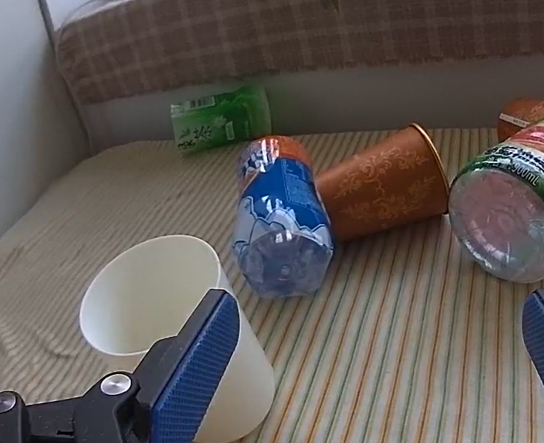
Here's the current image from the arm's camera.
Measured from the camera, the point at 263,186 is 294mm away.
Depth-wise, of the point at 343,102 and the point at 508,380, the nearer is the point at 508,380.
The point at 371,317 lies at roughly 260mm from the camera.
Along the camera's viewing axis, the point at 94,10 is 558mm out.
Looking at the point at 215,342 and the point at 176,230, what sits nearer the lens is the point at 215,342.
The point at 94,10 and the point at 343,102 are 401mm apart.
